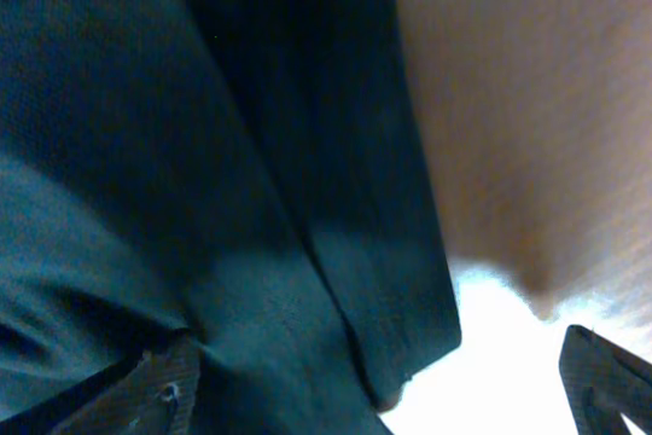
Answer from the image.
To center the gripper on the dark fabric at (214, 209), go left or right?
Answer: left
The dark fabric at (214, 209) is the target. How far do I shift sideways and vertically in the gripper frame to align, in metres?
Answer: left 0.041 m and up 0.031 m
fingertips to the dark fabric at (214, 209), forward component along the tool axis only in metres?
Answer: 0.018 m
